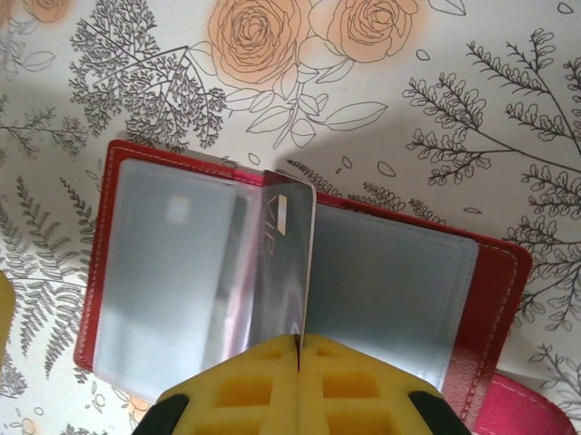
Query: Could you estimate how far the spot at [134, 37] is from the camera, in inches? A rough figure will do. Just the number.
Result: 6
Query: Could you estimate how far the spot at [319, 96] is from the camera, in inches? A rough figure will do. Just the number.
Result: 5
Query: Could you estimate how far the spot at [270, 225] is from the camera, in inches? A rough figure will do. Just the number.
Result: 5
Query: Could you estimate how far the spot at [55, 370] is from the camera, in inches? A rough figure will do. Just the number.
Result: 7
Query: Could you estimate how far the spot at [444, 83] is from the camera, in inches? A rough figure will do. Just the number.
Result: 4
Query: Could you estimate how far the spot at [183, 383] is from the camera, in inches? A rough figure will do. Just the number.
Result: 3
